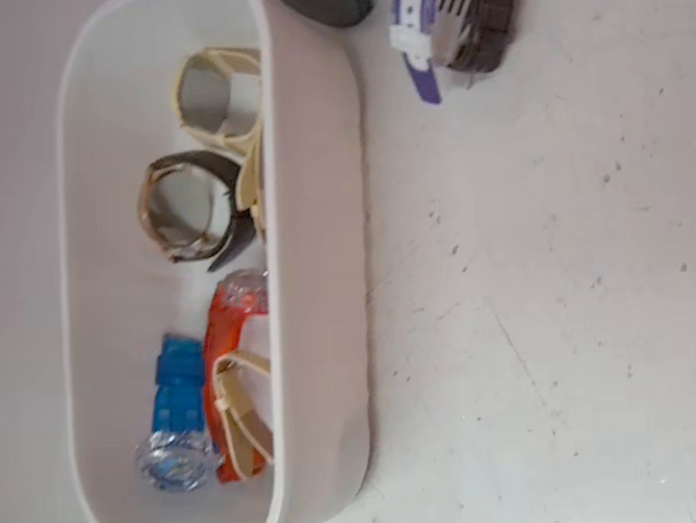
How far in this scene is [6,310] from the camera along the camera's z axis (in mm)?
598

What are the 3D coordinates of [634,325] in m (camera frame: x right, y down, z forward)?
(0.108, 0.022, 0.248)

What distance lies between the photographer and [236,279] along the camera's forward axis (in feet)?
1.194

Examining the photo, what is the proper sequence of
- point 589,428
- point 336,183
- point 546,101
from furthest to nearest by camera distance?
1. point 336,183
2. point 546,101
3. point 589,428

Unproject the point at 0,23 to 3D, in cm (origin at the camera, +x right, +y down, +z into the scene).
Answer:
(-24.0, -15.6, 62.1)

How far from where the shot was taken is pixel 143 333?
434 mm

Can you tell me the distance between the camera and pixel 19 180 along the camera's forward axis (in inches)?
23.31

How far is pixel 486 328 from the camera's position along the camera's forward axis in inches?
11.65

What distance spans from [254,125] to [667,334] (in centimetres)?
22.8

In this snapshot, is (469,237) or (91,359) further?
(91,359)

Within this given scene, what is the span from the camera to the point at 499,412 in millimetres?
288

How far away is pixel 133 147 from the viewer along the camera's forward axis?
449mm

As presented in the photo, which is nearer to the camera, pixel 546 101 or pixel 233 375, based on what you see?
pixel 546 101

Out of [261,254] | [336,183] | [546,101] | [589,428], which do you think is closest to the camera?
[589,428]

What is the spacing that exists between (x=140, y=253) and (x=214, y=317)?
89 millimetres

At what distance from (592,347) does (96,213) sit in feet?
0.940

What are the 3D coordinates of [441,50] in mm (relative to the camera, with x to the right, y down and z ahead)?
(39, -75, 282)

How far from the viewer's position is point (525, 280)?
0.284 meters

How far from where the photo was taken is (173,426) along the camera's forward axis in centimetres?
36.2

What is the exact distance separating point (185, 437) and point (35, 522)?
26.2 cm

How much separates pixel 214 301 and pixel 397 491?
0.126 m

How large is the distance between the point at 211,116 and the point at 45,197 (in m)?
0.195

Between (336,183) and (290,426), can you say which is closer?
(290,426)
